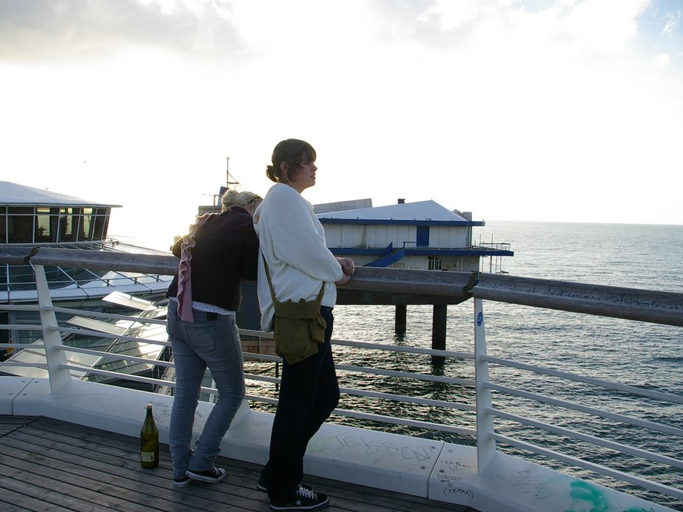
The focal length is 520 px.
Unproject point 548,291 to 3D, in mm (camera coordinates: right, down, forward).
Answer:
(946, 162, 2420)

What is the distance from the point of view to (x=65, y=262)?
3484 mm

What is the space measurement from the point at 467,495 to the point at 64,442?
2.50m

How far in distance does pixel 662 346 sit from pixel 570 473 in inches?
750

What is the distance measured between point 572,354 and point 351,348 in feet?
36.8

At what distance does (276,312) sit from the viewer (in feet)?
7.90

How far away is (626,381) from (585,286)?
23568 mm

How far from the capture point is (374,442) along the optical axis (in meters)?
3.13

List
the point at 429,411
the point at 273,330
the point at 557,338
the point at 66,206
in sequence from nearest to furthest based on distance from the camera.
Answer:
1. the point at 273,330
2. the point at 429,411
3. the point at 66,206
4. the point at 557,338

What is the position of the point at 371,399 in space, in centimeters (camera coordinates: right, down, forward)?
(104, 507, 1852)

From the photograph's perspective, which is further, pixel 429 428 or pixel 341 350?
pixel 341 350

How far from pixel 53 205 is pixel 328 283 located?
2300 centimetres

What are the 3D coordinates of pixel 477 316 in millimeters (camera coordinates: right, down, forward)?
(680, 303, 2653)

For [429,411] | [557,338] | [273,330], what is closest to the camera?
[273,330]

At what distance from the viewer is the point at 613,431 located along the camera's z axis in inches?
666

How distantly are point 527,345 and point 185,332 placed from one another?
94.1 feet

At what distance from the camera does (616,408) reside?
19111 mm

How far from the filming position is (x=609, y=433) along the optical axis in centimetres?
1678

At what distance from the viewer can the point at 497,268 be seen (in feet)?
169

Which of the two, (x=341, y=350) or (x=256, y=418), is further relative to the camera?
(x=341, y=350)

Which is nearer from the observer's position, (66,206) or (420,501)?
(420,501)

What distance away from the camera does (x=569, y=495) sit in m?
2.58

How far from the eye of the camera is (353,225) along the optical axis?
103ft
